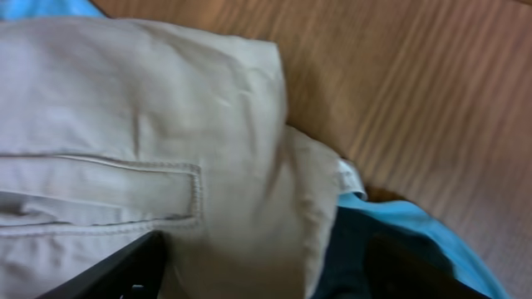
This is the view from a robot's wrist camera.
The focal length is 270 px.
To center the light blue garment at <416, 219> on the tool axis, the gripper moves 10.7cm to the right and 5.3cm down.
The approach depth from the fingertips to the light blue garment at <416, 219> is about 8.0cm.
